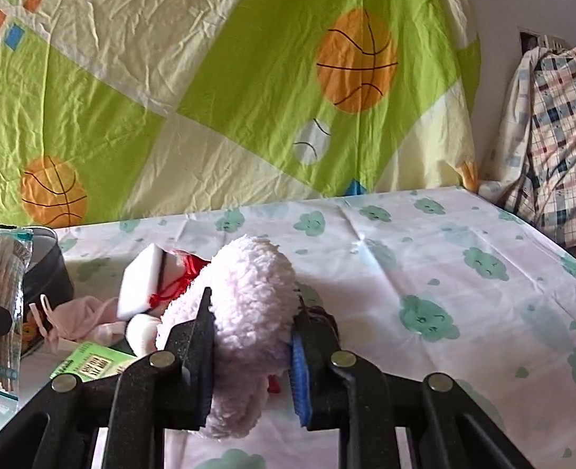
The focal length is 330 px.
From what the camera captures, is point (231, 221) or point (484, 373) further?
point (231, 221)

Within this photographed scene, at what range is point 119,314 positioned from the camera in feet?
0.821

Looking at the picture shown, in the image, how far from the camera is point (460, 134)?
452 millimetres

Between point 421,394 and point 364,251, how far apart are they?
30.0cm

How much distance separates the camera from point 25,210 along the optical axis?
1.517 feet

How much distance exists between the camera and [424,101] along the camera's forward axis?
460 mm

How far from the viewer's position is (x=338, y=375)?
7.6 centimetres

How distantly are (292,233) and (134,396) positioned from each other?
372mm

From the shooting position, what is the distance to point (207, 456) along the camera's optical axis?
0.155 metres

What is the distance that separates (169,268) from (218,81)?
308mm

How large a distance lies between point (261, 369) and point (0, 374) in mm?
170

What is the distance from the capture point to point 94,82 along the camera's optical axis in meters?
0.386

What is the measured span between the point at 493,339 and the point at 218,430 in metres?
0.219

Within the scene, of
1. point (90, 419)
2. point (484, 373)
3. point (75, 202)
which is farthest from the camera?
point (75, 202)

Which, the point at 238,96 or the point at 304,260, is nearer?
the point at 304,260

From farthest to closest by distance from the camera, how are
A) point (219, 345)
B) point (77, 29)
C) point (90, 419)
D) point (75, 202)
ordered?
point (75, 202) → point (77, 29) → point (219, 345) → point (90, 419)

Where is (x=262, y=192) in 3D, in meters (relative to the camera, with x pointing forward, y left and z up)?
(0.522, 0.041, 0.067)

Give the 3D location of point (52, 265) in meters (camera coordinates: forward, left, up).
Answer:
(0.274, 0.244, -0.037)

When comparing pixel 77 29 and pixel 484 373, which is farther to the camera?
pixel 77 29

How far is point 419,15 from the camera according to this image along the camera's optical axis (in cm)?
39.3

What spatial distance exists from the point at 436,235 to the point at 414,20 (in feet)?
1.091

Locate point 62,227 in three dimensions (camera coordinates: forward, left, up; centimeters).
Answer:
(50.1, 41.9, 0.8)

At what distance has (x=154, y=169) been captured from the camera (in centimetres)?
48.5
